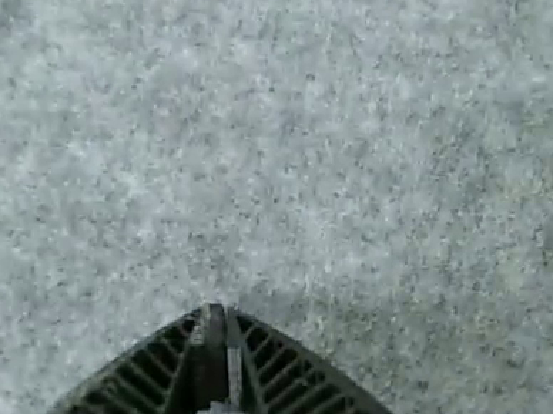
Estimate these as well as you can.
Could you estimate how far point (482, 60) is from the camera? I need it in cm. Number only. 14.2
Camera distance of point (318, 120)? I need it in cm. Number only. 13.8
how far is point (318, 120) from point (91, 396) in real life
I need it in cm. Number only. 7.2
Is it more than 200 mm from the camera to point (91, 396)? no
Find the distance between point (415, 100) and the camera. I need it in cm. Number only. 14.0
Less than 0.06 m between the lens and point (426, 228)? no
